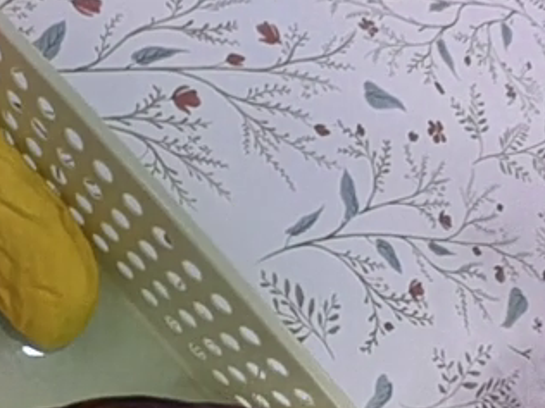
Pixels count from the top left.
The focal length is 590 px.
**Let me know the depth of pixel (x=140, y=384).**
About 0.238 m.

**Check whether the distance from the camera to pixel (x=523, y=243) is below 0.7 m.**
Yes.

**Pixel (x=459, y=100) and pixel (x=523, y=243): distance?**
About 0.107 m.

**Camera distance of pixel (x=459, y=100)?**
About 0.399 m.

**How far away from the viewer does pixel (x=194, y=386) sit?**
About 0.250 m.

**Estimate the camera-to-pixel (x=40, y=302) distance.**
About 0.197 m.

